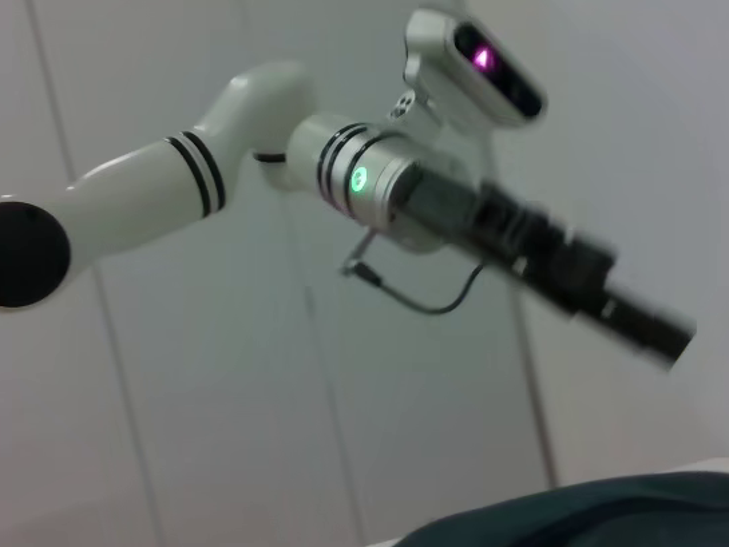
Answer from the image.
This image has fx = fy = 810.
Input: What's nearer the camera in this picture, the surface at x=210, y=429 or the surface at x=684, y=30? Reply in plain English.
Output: That's the surface at x=684, y=30.
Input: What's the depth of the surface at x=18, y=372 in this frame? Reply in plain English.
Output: It's 1.46 meters away.
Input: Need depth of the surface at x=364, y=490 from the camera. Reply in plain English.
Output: Looks like 1.47 meters.
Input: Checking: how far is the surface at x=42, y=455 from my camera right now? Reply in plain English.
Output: I'd say 1.48 meters.
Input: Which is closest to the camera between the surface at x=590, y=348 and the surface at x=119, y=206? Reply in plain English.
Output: Closer: the surface at x=119, y=206
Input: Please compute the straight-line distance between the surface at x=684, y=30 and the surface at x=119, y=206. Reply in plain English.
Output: Somewhere around 0.51 meters.
